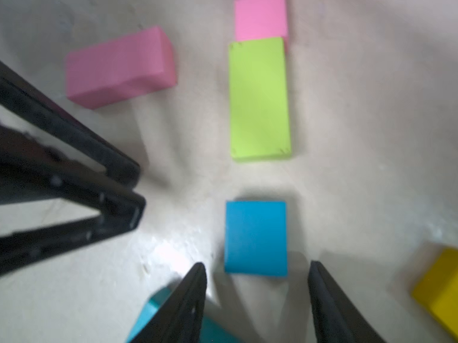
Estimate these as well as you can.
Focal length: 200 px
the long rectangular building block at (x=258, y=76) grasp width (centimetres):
3
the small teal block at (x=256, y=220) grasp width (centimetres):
3
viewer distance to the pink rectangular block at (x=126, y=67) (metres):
0.12
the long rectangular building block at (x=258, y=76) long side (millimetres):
62
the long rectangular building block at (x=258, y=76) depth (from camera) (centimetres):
11
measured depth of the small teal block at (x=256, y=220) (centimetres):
9
